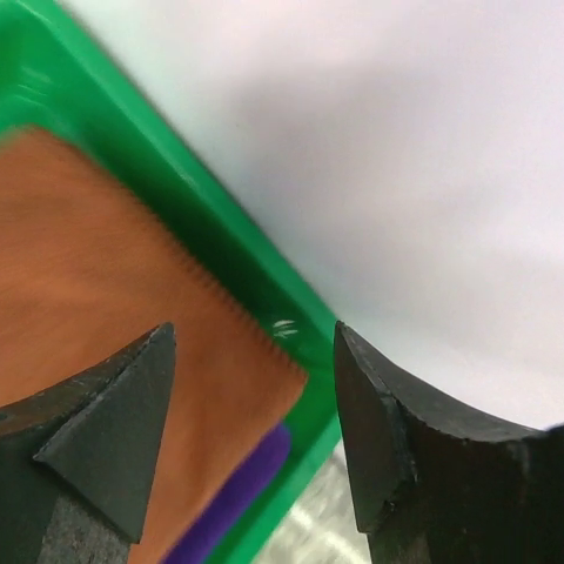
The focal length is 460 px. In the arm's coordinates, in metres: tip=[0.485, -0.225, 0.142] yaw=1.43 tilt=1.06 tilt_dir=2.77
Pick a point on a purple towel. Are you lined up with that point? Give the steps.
Purple towel: at (250, 478)
Where the gripper would land, going straight down: (201, 338)
Offset right in the image ≈ 0.025 m
Offset up in the image ≈ -0.065 m
Image right, in the arm's axes = (cos(yaw), sin(yaw)) = (cos(1.43), sin(1.43)) = (0.140, 0.990)
Image up, in the arm's axes = (-sin(yaw), cos(yaw)) = (-0.990, 0.140)
Move = offset right × image right + offset up × image up = 0.025 × (0.140, 0.990) + (-0.065) × (-0.990, 0.140) = (0.068, 0.016) m
New position = tip + move = (0.485, -0.225) + (0.068, 0.016) = (0.553, -0.209) m
Distance to move = √(0.068² + 0.016²) = 0.070 m
Lined up (within 0.02 m)? 0.070 ≥ 0.02, so no
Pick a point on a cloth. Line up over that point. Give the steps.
Cloth: at (28, 269)
Where the gripper would land, going straight down: (201, 338)
Offset right in the image ≈ -0.075 m
Offset up in the image ≈ 0.028 m
Image right, in the arm's axes = (cos(yaw), sin(yaw)) = (cos(1.43), sin(1.43)) = (0.140, 0.990)
Image up, in the arm's axes = (-sin(yaw), cos(yaw)) = (-0.990, 0.140)
Move = offset right × image right + offset up × image up = -0.075 × (0.140, 0.990) + 0.028 × (-0.990, 0.140) = (-0.038, -0.070) m
New position = tip + move = (0.485, -0.225) + (-0.038, -0.070) = (0.447, -0.295) m
Distance to move = √((-0.038)² + (-0.070)²) = 0.080 m
Lined up before the move (within 0.02 m)? 0.080 ≥ 0.02, so no
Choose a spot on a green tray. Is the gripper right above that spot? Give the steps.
Green tray: at (13, 64)
Where the gripper would land, going straight down: (201, 338)
Offset right in the image ≈ -0.088 m
Offset up in the image ≈ 0.121 m
Image right, in the arm's axes = (cos(yaw), sin(yaw)) = (cos(1.43), sin(1.43)) = (0.140, 0.990)
Image up, in the arm's axes = (-sin(yaw), cos(yaw)) = (-0.990, 0.140)
Move = offset right × image right + offset up × image up = -0.088 × (0.140, 0.990) + 0.121 × (-0.990, 0.140) = (-0.132, -0.070) m
New position = tip + move = (0.485, -0.225) + (-0.132, -0.070) = (0.353, -0.295) m
Distance to move = √((-0.132)² + (-0.070)²) = 0.149 m
Lined up (within 0.02 m)? 0.149 ≥ 0.02, so no
